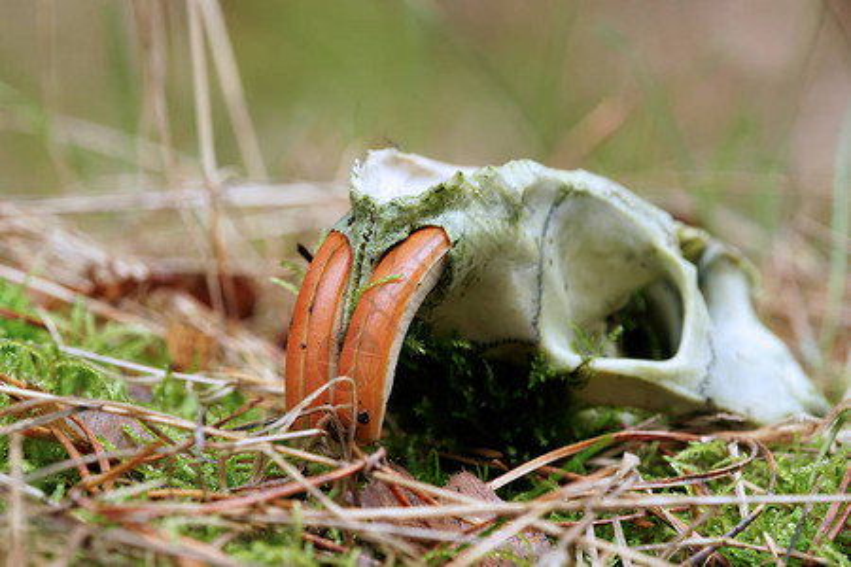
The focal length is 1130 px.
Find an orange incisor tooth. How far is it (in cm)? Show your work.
Position in the image: (386, 326)
Opposite edges: (348, 424), (428, 227)
Span in the image = sqrt((428 - 348)**2 + (424 - 227)**2) = 213 px
Actual span ~ 3.0 cm
Depth = focal length * actual span / span in the image = 1130 * 3.0 / 213 = 15.9 cm
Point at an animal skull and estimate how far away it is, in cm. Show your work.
Position in the image: (532, 290)
Opposite edges: (312, 263), (789, 354)
Span in the image = sqrt((789 - 312)**2 + (354 - 263)**2) = 486 px
Actual span ~ 7.9 cm
Depth = focal length * actual span / span in the image = 1130 * 7.9 / 486 = 18.4 cm
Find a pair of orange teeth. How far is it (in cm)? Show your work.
Position in the image: (364, 327)
Opposite edges: (309, 426), (420, 229)
Span in the image = sqrt((420 - 309)**2 + (426 - 229)**2) = 226 px
Actual span ~ 3.3 cm
Depth = focal length * actual span / span in the image = 1130 * 3.3 / 226 = 16.5 cm
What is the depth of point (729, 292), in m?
0.224
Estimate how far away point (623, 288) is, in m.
0.205
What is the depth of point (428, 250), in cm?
16.5
